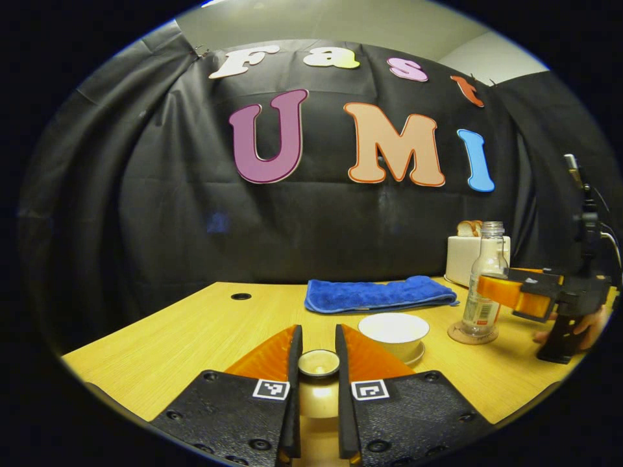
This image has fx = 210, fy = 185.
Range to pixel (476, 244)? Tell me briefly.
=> Pixel (476, 244) is at a depth of 0.412 m.
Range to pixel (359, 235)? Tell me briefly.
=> Pixel (359, 235) is at a depth of 0.592 m.
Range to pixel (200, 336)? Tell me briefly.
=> Pixel (200, 336) is at a depth of 0.255 m.
